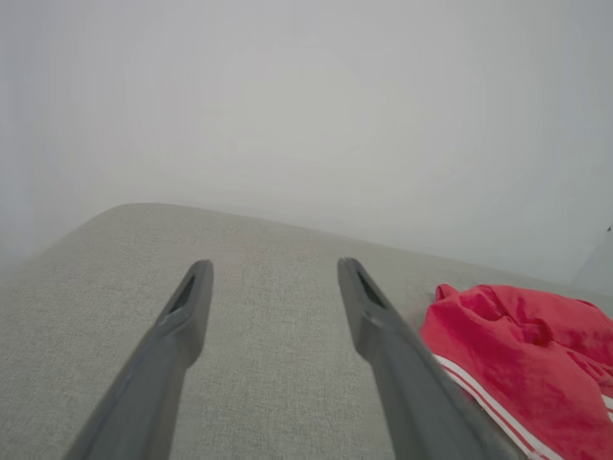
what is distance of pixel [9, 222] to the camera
Looks like 0.606 m.

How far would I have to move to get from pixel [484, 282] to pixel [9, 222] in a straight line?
Roughly 0.894 m.

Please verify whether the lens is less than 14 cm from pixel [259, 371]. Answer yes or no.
No

